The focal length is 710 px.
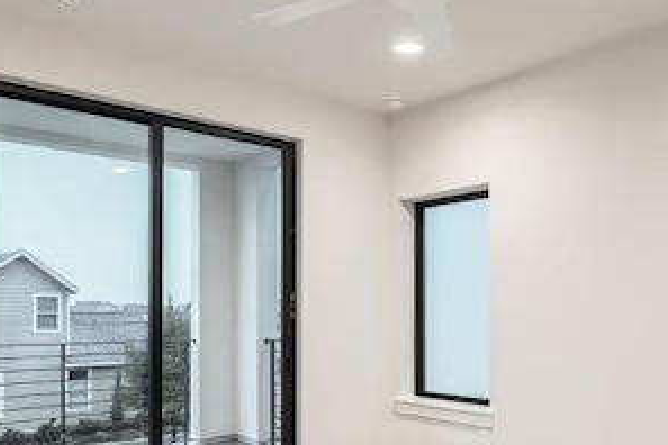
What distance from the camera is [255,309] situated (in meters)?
5.21

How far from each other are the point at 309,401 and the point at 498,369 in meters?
1.25

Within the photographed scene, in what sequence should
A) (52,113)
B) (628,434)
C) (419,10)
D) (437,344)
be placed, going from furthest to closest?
1. (437,344)
2. (52,113)
3. (628,434)
4. (419,10)

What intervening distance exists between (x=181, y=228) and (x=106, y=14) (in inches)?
55.7

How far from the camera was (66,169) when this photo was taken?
4.11 m

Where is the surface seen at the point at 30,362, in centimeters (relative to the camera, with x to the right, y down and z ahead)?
(-156, 76, 393)

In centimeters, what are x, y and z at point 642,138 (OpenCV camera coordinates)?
(158, -43, 355)

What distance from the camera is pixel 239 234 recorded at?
17.4ft

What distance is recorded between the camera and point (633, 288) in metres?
3.49

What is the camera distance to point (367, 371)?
4872 millimetres

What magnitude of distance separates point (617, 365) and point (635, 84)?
1.46 meters

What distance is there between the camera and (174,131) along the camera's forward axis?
446 centimetres

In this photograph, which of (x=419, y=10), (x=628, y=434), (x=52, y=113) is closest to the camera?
(x=419, y=10)

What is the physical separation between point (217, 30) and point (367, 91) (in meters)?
1.17

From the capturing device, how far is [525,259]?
4.10 m

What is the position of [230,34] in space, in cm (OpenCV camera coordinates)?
(-49, -93, 388)

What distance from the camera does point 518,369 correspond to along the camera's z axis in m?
4.05

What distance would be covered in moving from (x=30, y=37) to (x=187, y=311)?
173 cm

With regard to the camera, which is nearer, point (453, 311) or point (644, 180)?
point (644, 180)

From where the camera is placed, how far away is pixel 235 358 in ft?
17.1

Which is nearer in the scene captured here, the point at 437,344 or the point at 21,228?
the point at 21,228

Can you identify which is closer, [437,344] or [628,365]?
[628,365]

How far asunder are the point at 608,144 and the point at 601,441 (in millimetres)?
1586
